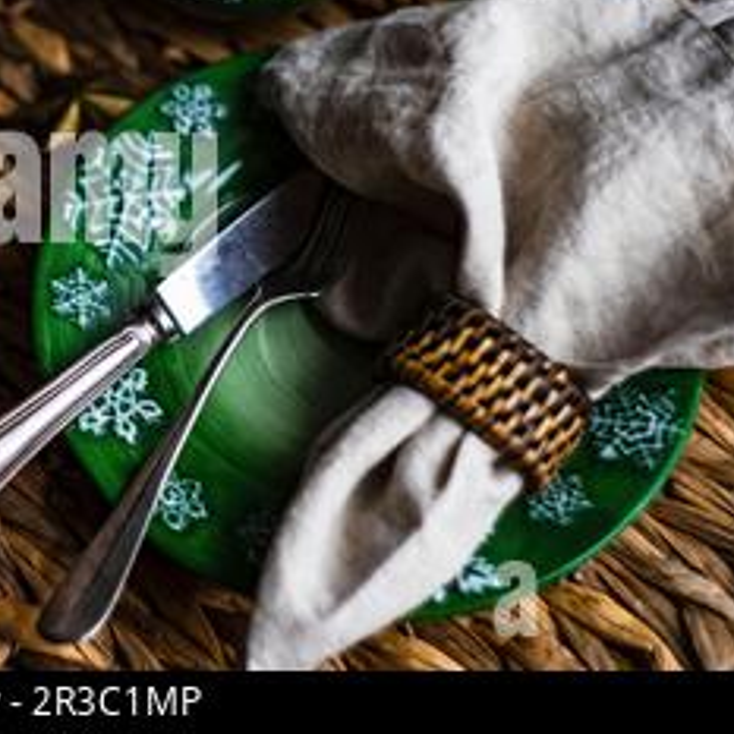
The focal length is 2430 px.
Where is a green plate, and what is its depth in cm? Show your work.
Pixel: (285, 367)
Endpoints: (58, 240), (606, 543)
Apparent size = √((606 - 58)² + (543 - 240)²) = 626 px
Physical size ≈ 19.4 cm
Distance = focal length × physical size / apparent size = 2430 × 19.4 / 626 = 75.3 cm
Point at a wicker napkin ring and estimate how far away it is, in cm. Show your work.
Pixel: (496, 385)
Endpoints: (417, 326), (574, 445)
Apparent size = √((574 - 417)² + (445 - 326)²) = 197 px
Physical size ≈ 5.8 cm
Distance = focal length × physical size / apparent size = 2430 × 5.8 / 197 = 71.5 cm
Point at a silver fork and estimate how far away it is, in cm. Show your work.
Pixel: (162, 461)
Endpoints: (51, 637), (348, 193)
Apparent size = √((348 - 51)² + (637 - 193)²) = 534 px
Physical size ≈ 15.7 cm
Distance = focal length × physical size / apparent size = 2430 × 15.7 / 534 = 71.4 cm
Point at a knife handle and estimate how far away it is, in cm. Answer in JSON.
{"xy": [29, 426], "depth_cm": 73.3}
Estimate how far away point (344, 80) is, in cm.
77.5
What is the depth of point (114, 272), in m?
0.784
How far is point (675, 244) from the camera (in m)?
0.728
